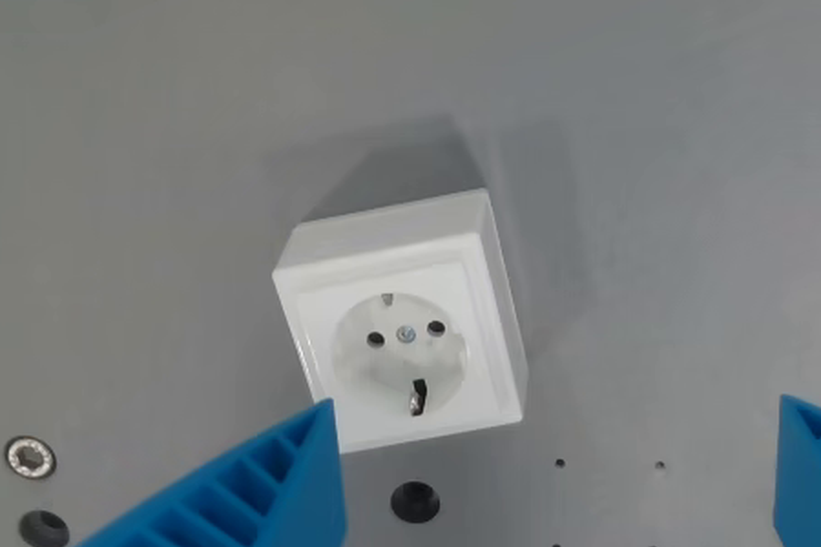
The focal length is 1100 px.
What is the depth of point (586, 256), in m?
0.36
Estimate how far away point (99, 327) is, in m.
0.37
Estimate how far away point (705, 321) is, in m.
0.37
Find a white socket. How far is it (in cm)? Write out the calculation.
Position in the image: (396, 301)
Edge pixels: (379, 210), (422, 438)
Apparent size = √((422 - 379)² + (438 - 210)²) = 232 px
True size ≈ 7.3 cm
Depth = focal length · true size / apparent size = 1100 · 7.3 / 232 = 34.6 cm
